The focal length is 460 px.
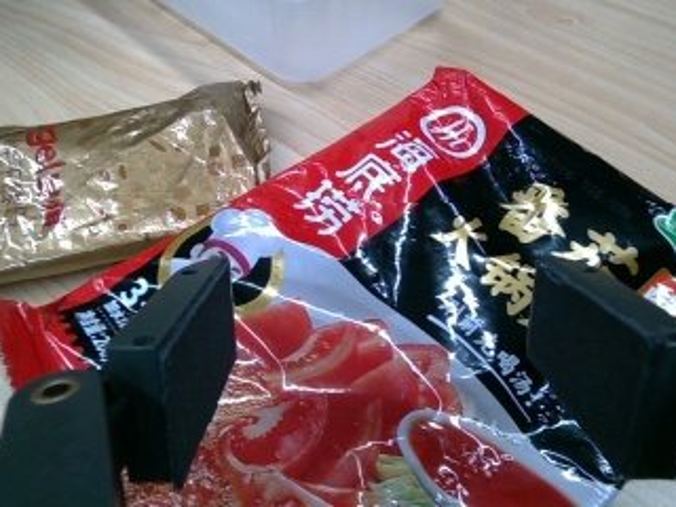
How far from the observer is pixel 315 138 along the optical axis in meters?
0.22

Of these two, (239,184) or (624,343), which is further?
(239,184)

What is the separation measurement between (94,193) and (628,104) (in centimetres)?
25.9

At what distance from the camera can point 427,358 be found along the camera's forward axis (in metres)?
0.14

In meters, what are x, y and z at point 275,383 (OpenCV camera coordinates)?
(-0.017, 0.036, 0.128)

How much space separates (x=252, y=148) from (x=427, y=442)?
12.8 centimetres

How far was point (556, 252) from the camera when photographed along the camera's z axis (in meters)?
0.15

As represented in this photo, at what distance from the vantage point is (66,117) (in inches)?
9.12

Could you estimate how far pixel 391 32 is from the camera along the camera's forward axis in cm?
26.2

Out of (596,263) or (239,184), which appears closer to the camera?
(596,263)

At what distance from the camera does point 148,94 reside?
241 mm

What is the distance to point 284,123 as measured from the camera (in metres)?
0.23

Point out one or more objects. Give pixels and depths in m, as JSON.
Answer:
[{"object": "red-and-black noodle packet", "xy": [444, 317], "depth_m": 0.142}]

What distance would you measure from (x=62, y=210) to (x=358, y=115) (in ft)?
0.46

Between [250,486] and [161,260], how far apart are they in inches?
2.80

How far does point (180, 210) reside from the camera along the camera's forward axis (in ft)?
0.57

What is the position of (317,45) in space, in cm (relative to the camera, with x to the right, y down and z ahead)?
(-1.0, -10.2, 22.4)

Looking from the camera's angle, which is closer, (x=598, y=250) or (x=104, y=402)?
(x=104, y=402)
